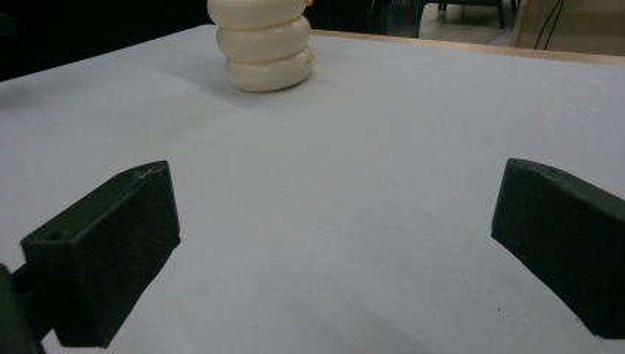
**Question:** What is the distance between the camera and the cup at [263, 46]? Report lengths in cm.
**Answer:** roughly 31.8 centimetres

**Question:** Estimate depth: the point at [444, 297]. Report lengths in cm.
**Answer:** roughly 14.0 centimetres

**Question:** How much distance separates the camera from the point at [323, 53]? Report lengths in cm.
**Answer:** roughly 44.5 centimetres

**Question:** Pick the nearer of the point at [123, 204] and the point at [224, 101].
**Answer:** the point at [123, 204]

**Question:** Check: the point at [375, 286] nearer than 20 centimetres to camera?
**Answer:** yep

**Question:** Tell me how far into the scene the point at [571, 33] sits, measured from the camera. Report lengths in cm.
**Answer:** roughly 118.7 centimetres

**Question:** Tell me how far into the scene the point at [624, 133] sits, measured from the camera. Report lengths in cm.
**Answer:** roughly 21.6 centimetres

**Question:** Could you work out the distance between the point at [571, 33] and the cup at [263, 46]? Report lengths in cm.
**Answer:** roughly 139.6 centimetres

